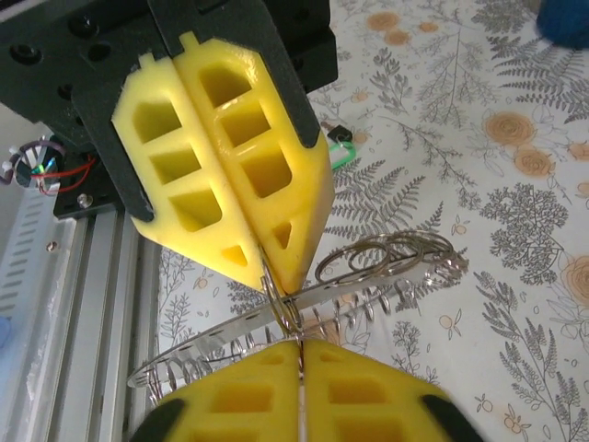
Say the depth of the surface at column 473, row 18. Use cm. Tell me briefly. 40.7 cm.
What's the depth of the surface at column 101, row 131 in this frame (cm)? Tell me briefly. Estimated at 8.7 cm.
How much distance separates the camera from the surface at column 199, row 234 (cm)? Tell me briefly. About 8.6 cm from the camera.
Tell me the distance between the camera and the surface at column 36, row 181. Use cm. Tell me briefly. Looks like 38.0 cm.
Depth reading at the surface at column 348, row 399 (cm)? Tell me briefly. I'd say 7.3 cm.
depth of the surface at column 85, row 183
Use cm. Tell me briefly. 35.2 cm.
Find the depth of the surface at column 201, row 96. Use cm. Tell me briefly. Close to 8.6 cm.
